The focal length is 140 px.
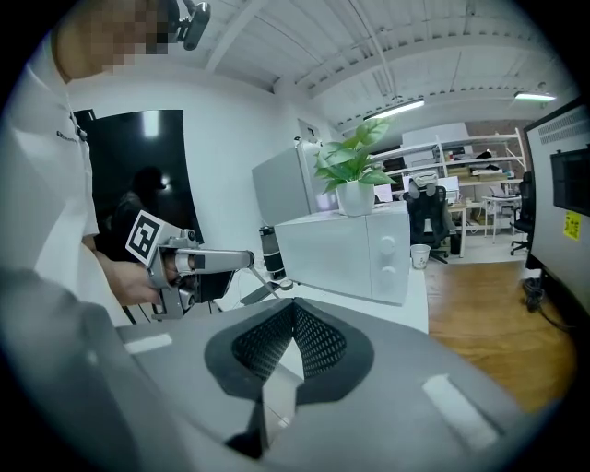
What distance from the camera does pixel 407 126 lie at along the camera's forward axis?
2285 mm

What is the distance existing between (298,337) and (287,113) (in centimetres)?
207.7

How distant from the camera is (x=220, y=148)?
95.3cm

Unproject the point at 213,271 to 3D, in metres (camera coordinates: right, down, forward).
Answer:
(-0.112, 0.052, 0.171)

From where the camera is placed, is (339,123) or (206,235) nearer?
(206,235)

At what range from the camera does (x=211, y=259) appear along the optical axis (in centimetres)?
17.0

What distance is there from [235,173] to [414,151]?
3.46 m

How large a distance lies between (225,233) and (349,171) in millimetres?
975

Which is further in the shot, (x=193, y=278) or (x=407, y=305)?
(x=407, y=305)

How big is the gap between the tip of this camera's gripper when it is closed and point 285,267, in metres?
0.49

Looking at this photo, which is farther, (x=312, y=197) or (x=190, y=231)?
(x=312, y=197)

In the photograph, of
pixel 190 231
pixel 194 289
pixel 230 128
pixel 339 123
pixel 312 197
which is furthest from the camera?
pixel 339 123

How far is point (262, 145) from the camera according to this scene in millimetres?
1240

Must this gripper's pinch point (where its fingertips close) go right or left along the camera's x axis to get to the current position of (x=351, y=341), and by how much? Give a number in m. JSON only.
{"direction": "right", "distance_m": 0.035}

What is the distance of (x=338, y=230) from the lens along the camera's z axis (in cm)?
37.1

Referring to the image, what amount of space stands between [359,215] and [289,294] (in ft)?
1.23

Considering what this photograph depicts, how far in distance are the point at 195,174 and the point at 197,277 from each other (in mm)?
989

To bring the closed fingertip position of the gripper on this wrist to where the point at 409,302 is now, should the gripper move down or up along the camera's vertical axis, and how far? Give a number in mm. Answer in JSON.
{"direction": "down", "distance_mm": 138}

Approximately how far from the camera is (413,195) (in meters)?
1.22

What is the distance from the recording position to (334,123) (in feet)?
8.65

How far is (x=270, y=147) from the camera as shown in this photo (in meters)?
1.31

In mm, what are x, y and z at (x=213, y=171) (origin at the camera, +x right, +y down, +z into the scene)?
(-630, -475, 926)

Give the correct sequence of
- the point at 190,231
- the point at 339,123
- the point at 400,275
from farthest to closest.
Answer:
the point at 339,123, the point at 400,275, the point at 190,231

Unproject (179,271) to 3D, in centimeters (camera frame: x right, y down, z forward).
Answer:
(-16.2, 5.3, 15.7)

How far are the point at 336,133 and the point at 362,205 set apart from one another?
3414 mm

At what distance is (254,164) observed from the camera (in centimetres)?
118.9

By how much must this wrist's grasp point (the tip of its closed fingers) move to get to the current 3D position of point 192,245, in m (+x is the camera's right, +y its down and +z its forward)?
(-0.168, -0.033, 0.097)
